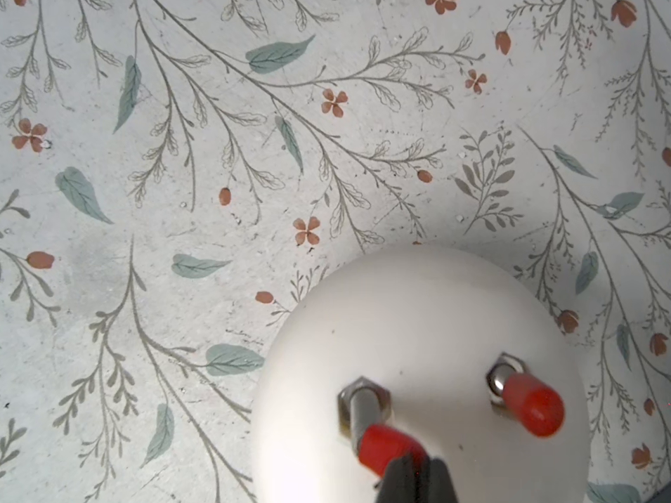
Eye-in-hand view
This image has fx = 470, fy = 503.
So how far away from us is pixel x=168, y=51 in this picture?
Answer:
24.4 centimeters
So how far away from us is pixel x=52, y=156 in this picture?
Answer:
24.5 centimeters
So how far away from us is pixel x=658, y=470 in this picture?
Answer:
23.3 centimeters
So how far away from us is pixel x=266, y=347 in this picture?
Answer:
24.0 centimeters
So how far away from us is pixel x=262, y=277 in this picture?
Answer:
24.1 centimeters
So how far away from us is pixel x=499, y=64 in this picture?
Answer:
23.8 centimeters
